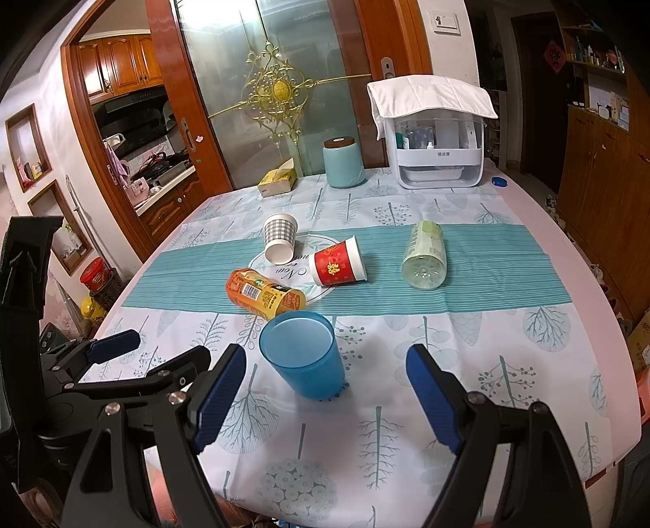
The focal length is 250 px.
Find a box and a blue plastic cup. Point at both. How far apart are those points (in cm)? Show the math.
Box: pixel (278, 180), depth ≈ 71.1 cm
Blue plastic cup: pixel (296, 341), depth ≈ 22.4 cm
Difference in the image plane ≈ 38.1 cm
Depth difference = 71.1 - 22.4 = 48.7 cm
Distance = sqrt(difference in the image plane^2 + depth difference^2) = sqrt(38.1^2 + 48.7^2) = 61.8 cm
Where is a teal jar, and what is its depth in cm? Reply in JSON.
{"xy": [344, 165], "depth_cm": 62.6}
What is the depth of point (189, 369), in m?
0.13
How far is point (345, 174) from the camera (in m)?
0.64
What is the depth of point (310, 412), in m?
0.26
